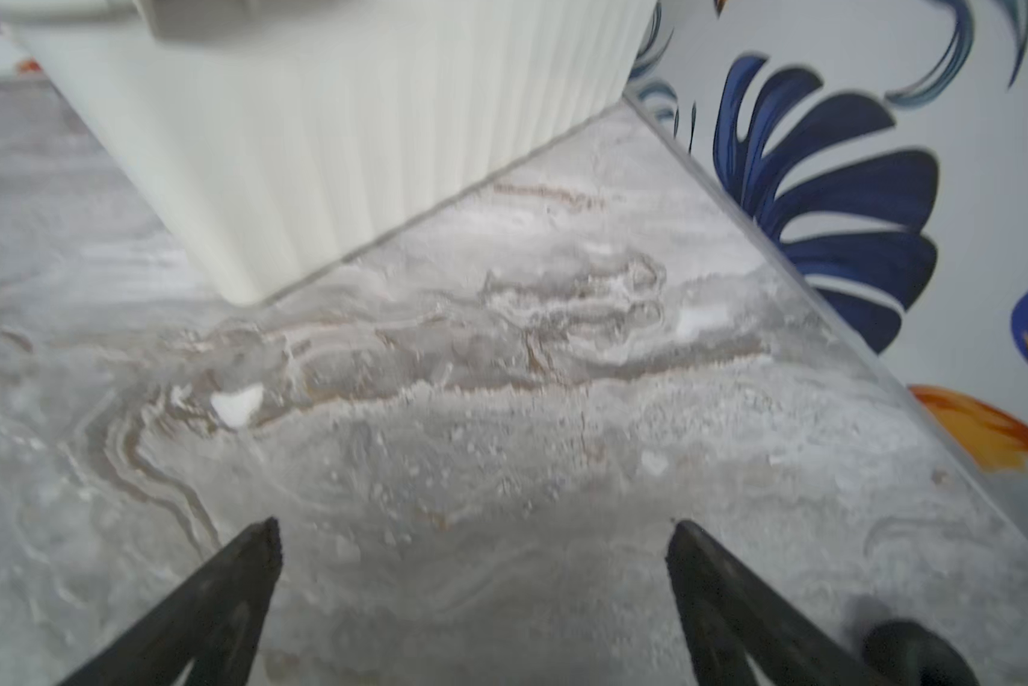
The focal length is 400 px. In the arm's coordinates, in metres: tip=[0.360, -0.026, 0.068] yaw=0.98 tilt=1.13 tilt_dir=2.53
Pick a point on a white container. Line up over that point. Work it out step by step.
White container: pixel (352, 119)
Where the gripper would land: (467, 584)
Error right in the picture ≈ -0.053 m
Error up in the picture ≈ 0.142 m
Picture right, in the arm's axes = (cos(yaw), sin(yaw)) = (cos(0.98), sin(0.98)) = (0.557, 0.830)
Picture up, in the arm's axes = (-sin(yaw), cos(yaw)) = (-0.830, 0.557)
Move = error right · picture right + error up · picture up = -0.053 · (0.557, 0.830) + 0.142 · (-0.830, 0.557) = (-0.147, 0.035) m
Target = tip + move = (0.360, -0.026) + (-0.147, 0.035) = (0.213, 0.009) m
Length of the move = √((-0.147)² + 0.035²) = 0.151 m
Already lined up (within 0.02 m)? 0.151 ≥ 0.02, so no
